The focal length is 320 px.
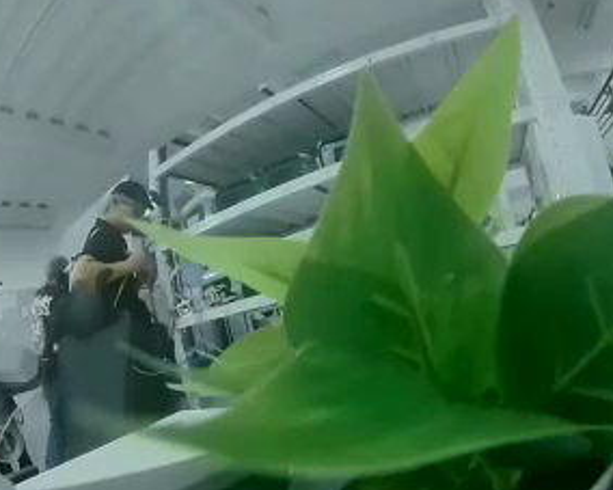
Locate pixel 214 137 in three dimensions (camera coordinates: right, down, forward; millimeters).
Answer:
(-466, -524, 1698)

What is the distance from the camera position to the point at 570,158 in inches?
43.95

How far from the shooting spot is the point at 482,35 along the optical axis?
1068mm

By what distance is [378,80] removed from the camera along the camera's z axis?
1.396 m

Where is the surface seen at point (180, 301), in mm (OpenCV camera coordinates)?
(-689, 283, 1842)

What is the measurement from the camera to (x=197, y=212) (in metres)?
1.921

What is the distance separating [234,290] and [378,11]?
191.8cm

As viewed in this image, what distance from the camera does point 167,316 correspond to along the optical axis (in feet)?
6.094

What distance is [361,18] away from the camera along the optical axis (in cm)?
201.9

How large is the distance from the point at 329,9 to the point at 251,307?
1880 mm

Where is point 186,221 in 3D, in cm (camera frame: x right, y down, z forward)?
(-68.3, -13.9, 198.2)

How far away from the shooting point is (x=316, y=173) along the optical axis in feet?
4.375

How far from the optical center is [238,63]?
8.034 feet

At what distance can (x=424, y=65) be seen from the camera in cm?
130.0

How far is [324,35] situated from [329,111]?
3.192 ft
